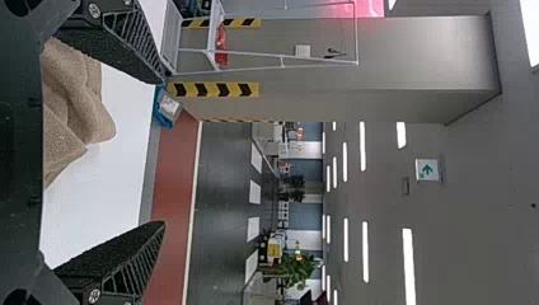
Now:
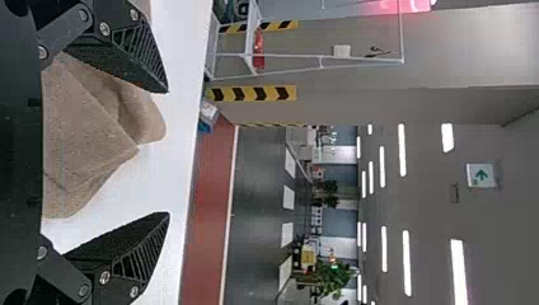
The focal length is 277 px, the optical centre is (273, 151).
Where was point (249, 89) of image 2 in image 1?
[212, 85]
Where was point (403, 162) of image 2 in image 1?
[363, 157]
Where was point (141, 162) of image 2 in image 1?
[92, 159]
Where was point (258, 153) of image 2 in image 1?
[223, 148]
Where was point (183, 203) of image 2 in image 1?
[137, 201]
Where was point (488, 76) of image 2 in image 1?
[431, 80]
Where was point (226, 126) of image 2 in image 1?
[190, 122]
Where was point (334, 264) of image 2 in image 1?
[299, 256]
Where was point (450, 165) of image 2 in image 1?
[402, 161]
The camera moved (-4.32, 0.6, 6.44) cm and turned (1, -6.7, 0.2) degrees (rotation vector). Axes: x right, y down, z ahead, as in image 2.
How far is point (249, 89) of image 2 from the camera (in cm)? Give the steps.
Match in image 1: (212, 85)
Lens distortion: small
Corrected for the turn = (212, 85) rotated by (-1, 6.7, -0.2) degrees = (245, 91)
Disparity in x = 245 - 249 = -4 px, too small to triangulate
Depth by eye ~ 231.2 cm
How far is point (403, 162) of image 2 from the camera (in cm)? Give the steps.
Match in image 1: (363, 157)
Lens distortion: small
Corrected for the turn = (363, 157) rotated by (-1, 6.7, -0.2) degrees = (400, 162)
Disparity in x = 400 - 403 = -3 px, too small to triangulate
Depth by eye ~ 603.7 cm
